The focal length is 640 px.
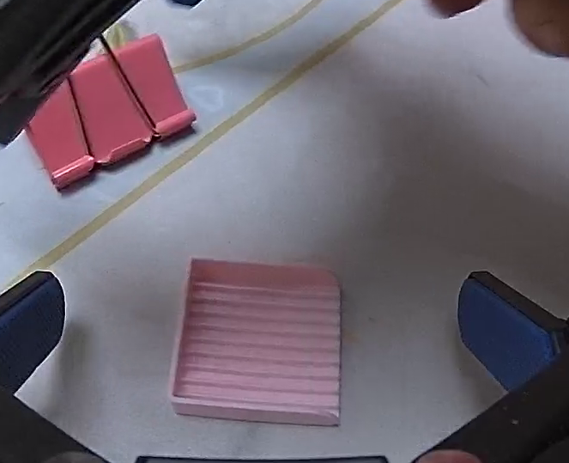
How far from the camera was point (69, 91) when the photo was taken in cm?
19.7

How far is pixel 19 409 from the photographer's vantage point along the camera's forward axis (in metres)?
0.07

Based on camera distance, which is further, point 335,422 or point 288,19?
point 288,19

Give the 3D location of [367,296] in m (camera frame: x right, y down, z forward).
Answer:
(0.023, 0.019, 0.180)

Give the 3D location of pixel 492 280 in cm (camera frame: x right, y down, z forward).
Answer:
(4.4, 1.1, 13.3)

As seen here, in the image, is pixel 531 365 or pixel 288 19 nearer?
pixel 531 365

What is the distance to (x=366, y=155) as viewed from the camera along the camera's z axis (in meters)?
0.21

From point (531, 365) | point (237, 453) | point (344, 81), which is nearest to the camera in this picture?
point (531, 365)

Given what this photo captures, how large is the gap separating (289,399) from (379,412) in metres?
0.02

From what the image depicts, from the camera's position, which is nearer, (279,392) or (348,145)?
(279,392)

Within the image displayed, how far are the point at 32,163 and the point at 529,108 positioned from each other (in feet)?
0.59

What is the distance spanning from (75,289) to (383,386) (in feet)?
0.29

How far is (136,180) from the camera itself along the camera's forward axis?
0.20 m

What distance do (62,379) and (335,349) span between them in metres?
0.07

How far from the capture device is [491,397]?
0.534ft

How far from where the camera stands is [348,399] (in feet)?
0.53

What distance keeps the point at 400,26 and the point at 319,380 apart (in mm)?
158

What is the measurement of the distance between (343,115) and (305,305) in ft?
0.26

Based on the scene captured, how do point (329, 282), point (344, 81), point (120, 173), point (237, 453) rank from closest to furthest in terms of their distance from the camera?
point (237, 453), point (329, 282), point (120, 173), point (344, 81)

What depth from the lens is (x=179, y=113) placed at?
0.673ft

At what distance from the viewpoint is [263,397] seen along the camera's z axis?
155mm

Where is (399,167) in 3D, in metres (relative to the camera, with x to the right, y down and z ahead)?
(0.038, -0.021, 0.208)

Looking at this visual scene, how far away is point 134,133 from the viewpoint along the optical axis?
20.0 centimetres
